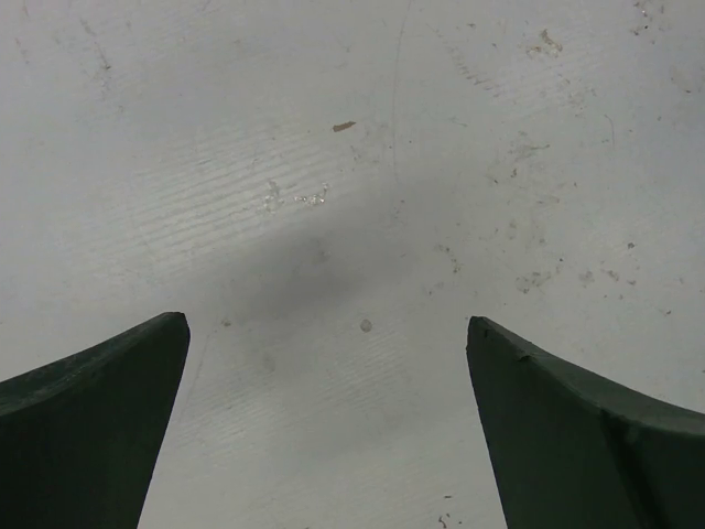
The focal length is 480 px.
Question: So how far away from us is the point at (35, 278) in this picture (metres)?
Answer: 0.243

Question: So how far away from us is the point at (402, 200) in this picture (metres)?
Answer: 0.266

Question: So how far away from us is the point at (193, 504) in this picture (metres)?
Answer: 0.264

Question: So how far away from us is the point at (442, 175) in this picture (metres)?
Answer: 0.268

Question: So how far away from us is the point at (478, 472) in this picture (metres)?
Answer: 0.286

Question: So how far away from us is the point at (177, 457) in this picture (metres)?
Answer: 0.260

